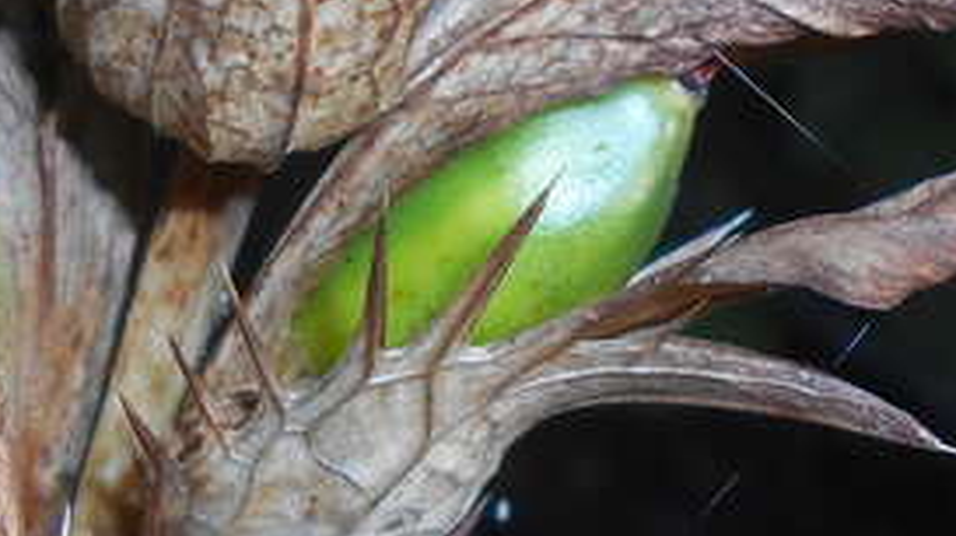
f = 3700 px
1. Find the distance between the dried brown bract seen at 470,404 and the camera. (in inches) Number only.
6.2
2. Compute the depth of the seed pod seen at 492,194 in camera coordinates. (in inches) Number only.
6.4
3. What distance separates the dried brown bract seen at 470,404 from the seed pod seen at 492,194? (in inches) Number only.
0.4
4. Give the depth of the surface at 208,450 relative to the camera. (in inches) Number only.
6.2
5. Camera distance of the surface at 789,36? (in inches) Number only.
6.3
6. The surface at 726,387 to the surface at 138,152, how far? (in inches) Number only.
1.2
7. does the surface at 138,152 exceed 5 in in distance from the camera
yes
